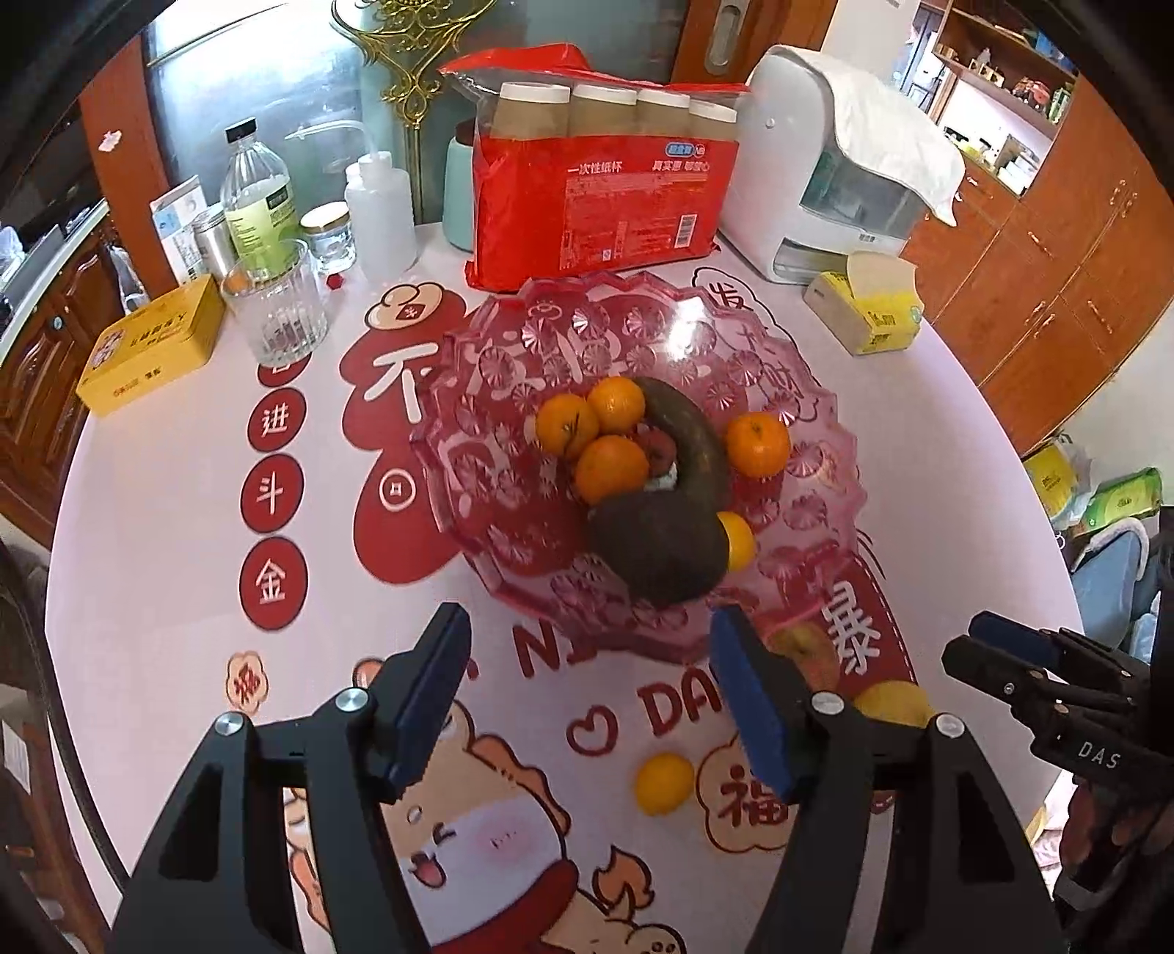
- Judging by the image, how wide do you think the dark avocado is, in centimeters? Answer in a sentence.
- The real width of the dark avocado is roughly 6.2 cm.
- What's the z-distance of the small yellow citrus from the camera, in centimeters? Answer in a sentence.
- The depth at the small yellow citrus is 19.6 cm.
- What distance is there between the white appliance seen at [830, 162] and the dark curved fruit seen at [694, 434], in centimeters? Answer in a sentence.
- The segment joining the white appliance and the dark curved fruit has a length of 34.1 cm.
